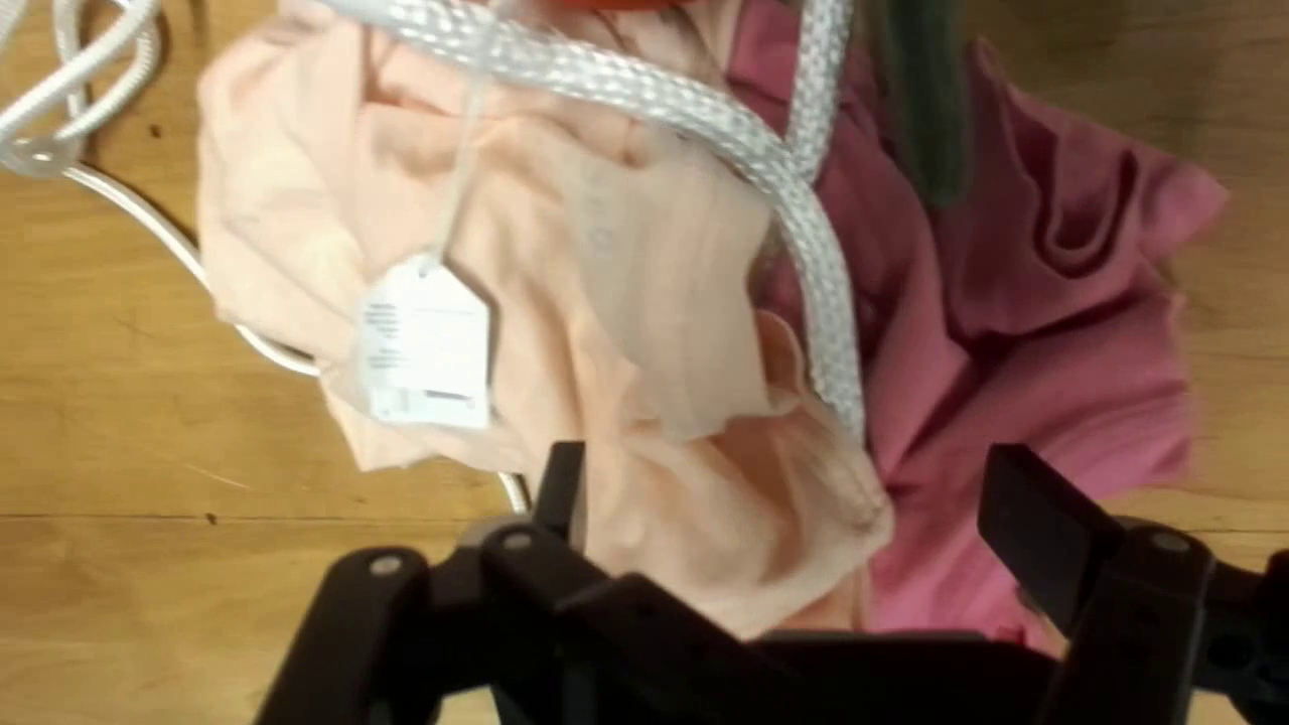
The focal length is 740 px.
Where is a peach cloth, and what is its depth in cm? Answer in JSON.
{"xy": [615, 228], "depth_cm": 18.5}
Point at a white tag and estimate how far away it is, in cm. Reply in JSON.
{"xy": [423, 318], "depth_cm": 19.7}
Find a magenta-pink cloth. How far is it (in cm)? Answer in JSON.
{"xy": [1018, 303], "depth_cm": 20.6}
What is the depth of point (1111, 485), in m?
0.210
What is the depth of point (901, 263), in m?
0.212
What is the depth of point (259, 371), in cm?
29.8
